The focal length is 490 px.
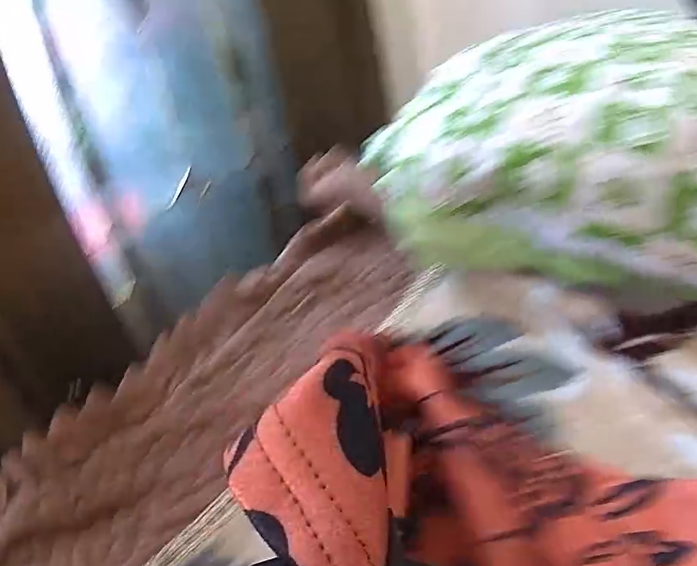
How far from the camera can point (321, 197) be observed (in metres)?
0.430

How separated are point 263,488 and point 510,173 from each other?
227mm

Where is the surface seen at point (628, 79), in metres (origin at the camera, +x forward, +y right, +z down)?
(0.230, 0.156, -0.126)

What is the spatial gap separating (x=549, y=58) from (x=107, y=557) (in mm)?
370

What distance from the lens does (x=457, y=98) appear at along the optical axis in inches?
11.28

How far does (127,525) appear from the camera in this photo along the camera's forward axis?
0.642 ft

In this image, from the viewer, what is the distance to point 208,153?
687 millimetres

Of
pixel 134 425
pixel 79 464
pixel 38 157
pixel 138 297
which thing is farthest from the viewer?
pixel 138 297

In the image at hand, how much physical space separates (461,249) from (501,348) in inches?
2.89

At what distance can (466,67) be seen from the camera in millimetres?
307

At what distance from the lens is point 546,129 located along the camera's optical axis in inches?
9.57

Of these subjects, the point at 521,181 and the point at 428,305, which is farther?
the point at 428,305

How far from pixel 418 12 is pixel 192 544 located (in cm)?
94.6

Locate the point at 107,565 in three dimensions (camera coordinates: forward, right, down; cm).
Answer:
(17.6, -11.3, 12.4)

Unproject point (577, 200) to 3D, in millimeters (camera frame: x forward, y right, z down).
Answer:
(245, 123, -50)

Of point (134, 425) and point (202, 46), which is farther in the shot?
point (202, 46)

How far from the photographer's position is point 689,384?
0.710 ft

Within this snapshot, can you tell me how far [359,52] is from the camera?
0.828 meters

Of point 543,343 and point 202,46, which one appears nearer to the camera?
point 543,343

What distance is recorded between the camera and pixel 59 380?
57.2 centimetres

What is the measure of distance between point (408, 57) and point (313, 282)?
0.741m

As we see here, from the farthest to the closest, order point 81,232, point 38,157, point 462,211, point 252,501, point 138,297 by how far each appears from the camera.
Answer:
1. point 138,297
2. point 81,232
3. point 38,157
4. point 462,211
5. point 252,501

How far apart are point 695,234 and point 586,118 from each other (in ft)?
0.284
